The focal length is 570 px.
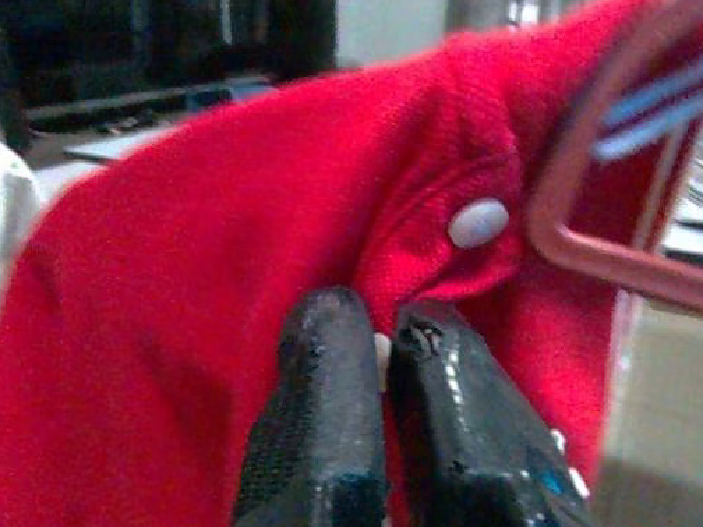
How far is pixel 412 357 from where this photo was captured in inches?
2.99

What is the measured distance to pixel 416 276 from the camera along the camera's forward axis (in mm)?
90

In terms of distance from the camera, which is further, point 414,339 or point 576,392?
point 576,392

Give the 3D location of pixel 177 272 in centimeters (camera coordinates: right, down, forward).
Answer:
(-3.8, 0.2, 12.3)

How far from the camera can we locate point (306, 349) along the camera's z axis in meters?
0.08

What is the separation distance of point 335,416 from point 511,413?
21mm

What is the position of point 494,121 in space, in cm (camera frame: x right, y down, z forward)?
(2.2, -2.2, 8.9)

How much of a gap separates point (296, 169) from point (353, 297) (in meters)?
0.03

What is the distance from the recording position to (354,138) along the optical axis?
0.319 feet

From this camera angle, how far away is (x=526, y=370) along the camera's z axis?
104 millimetres

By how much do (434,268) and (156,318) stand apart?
0.07 m

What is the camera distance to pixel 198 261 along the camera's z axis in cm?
12.0

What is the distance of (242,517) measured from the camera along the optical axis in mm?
60

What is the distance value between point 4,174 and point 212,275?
2.542ft

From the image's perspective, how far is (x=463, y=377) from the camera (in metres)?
0.07

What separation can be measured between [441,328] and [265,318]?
0.04 metres

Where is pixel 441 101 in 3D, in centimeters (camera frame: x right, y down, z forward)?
(1.4, -2.6, 9.0)

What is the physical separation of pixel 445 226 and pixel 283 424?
4.4 centimetres

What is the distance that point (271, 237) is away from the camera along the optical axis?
0.11 m

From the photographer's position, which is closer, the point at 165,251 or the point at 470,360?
the point at 470,360
